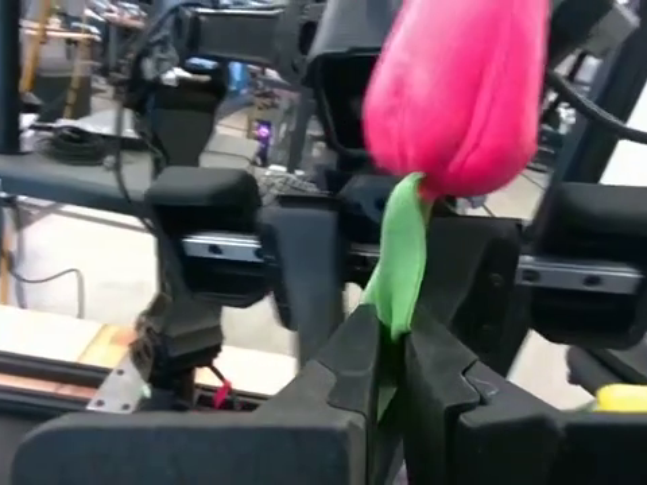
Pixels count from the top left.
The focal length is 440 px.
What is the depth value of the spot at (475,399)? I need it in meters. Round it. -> The camera is 0.06 meters from the spot at (475,399).
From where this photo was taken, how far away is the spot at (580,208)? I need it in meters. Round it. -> Roughly 0.14 meters from the viewpoint.
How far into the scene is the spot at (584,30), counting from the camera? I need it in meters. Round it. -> 0.17 meters, roughly.
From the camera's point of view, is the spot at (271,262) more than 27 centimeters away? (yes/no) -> no
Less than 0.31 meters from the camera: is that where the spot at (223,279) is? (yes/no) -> yes
